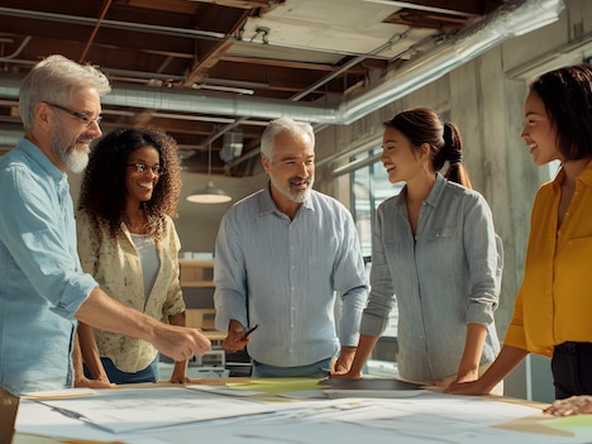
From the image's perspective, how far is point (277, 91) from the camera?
8.32 m

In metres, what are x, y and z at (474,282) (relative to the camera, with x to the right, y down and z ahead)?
(0.47, 0.16, 2.02)

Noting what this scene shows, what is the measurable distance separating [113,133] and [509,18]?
9.99 ft

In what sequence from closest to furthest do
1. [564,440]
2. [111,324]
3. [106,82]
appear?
1. [564,440]
2. [111,324]
3. [106,82]

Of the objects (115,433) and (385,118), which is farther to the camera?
(385,118)

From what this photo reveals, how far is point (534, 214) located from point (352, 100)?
17.5 feet

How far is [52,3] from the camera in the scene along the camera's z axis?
5744 mm

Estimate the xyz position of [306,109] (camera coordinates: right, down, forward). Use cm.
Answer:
(10, -105, 713)

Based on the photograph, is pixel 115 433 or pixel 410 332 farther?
pixel 410 332

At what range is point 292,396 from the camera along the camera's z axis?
1537mm

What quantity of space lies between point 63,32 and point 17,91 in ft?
2.10

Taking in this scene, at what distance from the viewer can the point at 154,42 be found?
6617mm

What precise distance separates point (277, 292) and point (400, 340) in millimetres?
441

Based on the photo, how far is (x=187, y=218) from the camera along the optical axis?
11362mm

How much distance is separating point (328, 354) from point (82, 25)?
15.9 feet

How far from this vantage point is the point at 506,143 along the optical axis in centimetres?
580

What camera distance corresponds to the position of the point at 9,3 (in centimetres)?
565

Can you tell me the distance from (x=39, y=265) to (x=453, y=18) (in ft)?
16.2

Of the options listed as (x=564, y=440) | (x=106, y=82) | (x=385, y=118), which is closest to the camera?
(x=564, y=440)

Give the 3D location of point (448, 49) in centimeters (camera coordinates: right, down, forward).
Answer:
(109, -123, 546)

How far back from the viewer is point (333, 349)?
8.06ft

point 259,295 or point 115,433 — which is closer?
point 115,433

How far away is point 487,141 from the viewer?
601cm
